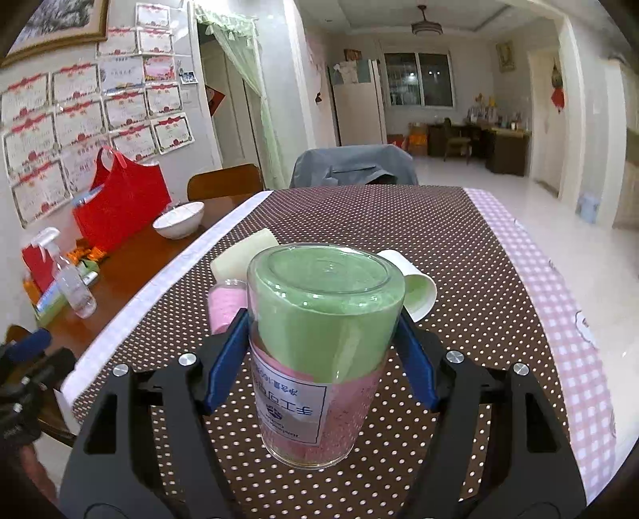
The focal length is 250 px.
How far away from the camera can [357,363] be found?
0.264 feet

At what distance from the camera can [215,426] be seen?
0.179m

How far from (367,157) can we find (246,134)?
1.731 metres

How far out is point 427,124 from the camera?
4.038 metres

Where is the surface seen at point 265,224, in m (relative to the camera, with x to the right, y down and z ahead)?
(-0.132, -0.053, 0.580)

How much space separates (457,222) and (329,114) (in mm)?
3160

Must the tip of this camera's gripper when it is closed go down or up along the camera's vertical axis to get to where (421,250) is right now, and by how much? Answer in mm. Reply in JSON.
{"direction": "up", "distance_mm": 31}

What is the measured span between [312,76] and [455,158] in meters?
3.031

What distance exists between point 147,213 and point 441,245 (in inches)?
38.88

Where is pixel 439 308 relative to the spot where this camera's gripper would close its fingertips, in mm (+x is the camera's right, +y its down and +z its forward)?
(149, 41, 151)

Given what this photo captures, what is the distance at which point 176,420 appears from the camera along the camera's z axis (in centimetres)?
4.6

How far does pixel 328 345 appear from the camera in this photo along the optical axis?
0.252 ft

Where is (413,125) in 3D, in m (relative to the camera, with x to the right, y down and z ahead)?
(1.803, -2.342, 4.138)

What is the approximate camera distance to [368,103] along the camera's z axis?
3.210m

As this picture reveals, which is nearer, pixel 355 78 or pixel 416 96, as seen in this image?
pixel 355 78

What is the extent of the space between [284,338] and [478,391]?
6.7 centimetres

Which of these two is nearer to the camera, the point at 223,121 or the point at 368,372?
the point at 368,372

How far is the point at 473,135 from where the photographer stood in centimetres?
351.8

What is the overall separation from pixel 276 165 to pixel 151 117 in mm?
1495

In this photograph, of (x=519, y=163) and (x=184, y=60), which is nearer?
(x=184, y=60)

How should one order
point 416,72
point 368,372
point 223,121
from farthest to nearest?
point 416,72
point 223,121
point 368,372

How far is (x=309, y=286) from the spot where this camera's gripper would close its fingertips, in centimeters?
5.0

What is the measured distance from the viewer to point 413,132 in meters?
4.192

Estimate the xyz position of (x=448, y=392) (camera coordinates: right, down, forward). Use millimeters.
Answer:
(40, 46, 60)

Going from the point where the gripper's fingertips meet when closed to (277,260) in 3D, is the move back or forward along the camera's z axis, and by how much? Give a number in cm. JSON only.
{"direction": "back", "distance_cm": 2.8}

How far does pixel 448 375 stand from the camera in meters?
0.066

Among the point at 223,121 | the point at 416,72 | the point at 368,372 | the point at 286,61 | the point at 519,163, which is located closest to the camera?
the point at 368,372
